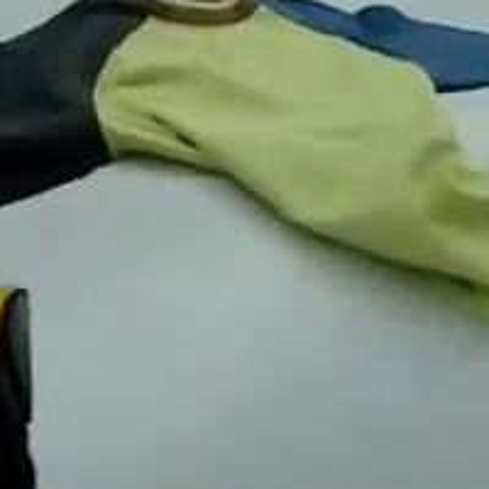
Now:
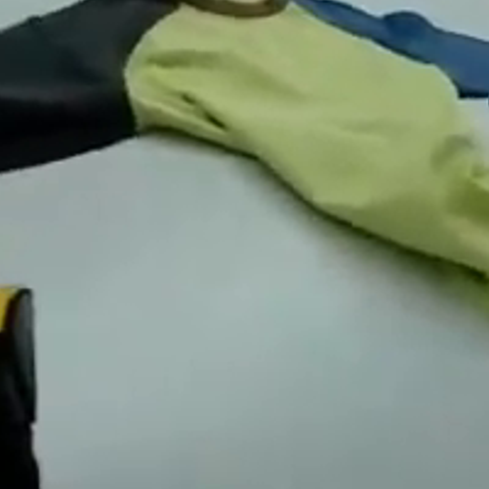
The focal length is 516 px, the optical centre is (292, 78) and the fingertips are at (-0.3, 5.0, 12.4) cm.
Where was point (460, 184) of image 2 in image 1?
[442, 191]
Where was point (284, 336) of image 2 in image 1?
[270, 358]
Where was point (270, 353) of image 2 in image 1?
[256, 376]
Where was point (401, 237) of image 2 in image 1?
[384, 250]
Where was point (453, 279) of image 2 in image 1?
[439, 289]
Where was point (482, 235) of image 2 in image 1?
[467, 242]
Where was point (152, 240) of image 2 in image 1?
[131, 270]
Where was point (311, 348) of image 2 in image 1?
[298, 368]
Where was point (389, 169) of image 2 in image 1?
[366, 178]
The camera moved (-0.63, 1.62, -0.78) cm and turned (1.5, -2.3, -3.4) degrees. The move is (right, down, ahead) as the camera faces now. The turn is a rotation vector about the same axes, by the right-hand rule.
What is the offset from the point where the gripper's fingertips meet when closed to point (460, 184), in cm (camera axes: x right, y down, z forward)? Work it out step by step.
Match in image 1: (442, 191)
Lens distortion: significant, but it mostly cancels in the depth
With the camera's turn undone = (442, 191) rotated by (-1.5, 2.3, 3.4) degrees = (458, 216)
Shift in y = 216 - 184 = 32 px
Pixels from centre = 216 - 78 = 138 px
Depth = (focal length × move down - pixels from centre × move ahead) / shift = (516 × 1.62 - 138 × (-0.78)) / 32 = (835.92 - (-107.64)) / 32 = 943.56 / 32 = 29.5 cm
Right of the camera ≈ 10.1 cm
Down from the camera ≈ 6.4 cm
From the fingertips = (right, down, depth) - fingertips = (10.1, 6.4, 29.5) - (-0.3, 5.0, 12.4) = (10.4, 1.4, 17.1) cm
Between the fingers? no
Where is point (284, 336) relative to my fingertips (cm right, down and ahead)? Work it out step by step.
Match in image 1: (270, 358)
Lens distortion: too large to triangulate
Estimated depth ≈ 22.3 cm
Right of the camera ≈ -0.4 cm
Down from the camera ≈ 12.3 cm
From the fingertips = (right, down, depth) - fingertips = (-0.4, 12.3, 22.3) - (-0.3, 5.0, 12.4) = (-0.1, 7.3, 9.9) cm
Between the fingers? no
